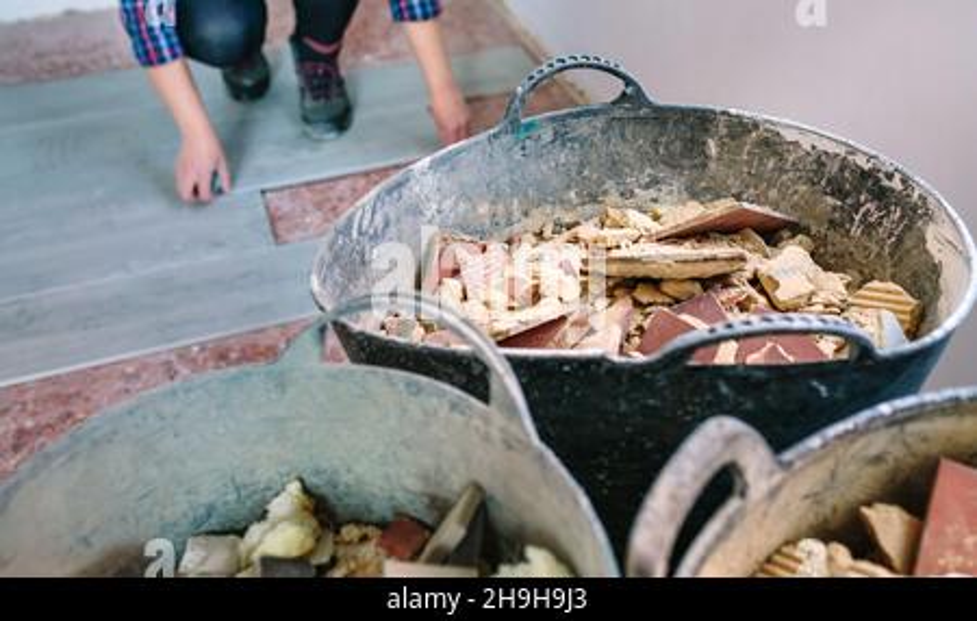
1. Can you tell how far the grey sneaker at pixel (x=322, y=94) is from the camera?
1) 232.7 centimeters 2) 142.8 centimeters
1
